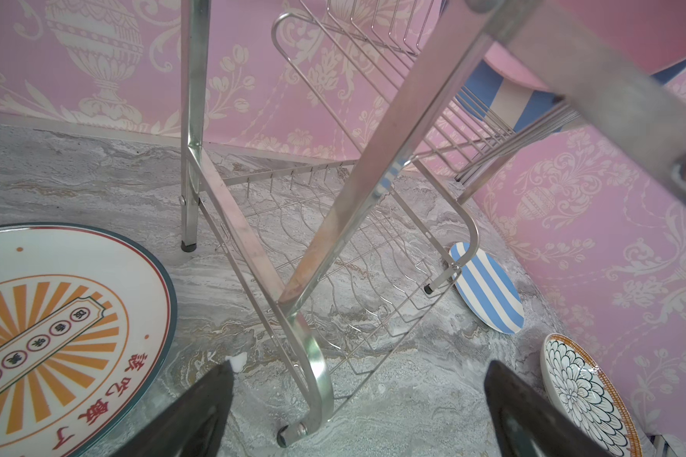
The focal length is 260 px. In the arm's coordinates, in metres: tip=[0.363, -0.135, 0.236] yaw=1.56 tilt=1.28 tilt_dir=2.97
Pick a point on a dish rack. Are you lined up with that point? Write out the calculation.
Dish rack: at (350, 225)
Spot straight below the gripper: (244, 448)
Error right in the image ~ -0.016 m (measured parallel to the ground, though from here the point appears right of the landing spot)
Error up in the image ~ 0.047 m
Image right, in the arm's axes = (cos(yaw), sin(yaw)) = (cos(1.56), sin(1.56)) = (0.011, 1.000)
Image up, in the arm's axes = (-sin(yaw), cos(yaw)) = (-1.000, 0.011)
Move = error right * image right + error up * image up = -0.016 * (0.011, 1.000) + 0.047 * (-1.000, 0.011) = (-0.047, -0.015) m
Target = tip + move = (0.363, -0.135) + (-0.047, -0.015) = (0.316, -0.150) m
Distance to move = sqrt((-0.047)**2 + (-0.015)**2) = 0.049 m
Lined up (within 0.02 m)? 0.049 >= 0.02, so no
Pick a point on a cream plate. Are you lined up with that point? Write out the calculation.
Cream plate: at (85, 301)
Spot straight below the gripper: (244, 448)
Error right in the image ~ -0.171 m
Error up in the image ~ 0.092 m
Image right, in the arm's axes = (cos(yaw), sin(yaw)) = (cos(1.56), sin(1.56)) = (0.011, 1.000)
Image up, in the arm's axes = (-sin(yaw), cos(yaw)) = (-1.000, 0.011)
Move = error right * image right + error up * image up = -0.171 * (0.011, 1.000) + 0.092 * (-1.000, 0.011) = (-0.094, -0.170) m
Target = tip + move = (0.363, -0.135) + (-0.094, -0.170) = (0.269, -0.305) m
Distance to move = sqrt((-0.094)**2 + (-0.170)**2) = 0.194 m
Lined up (within 0.02 m)? 0.194 >= 0.02, so no
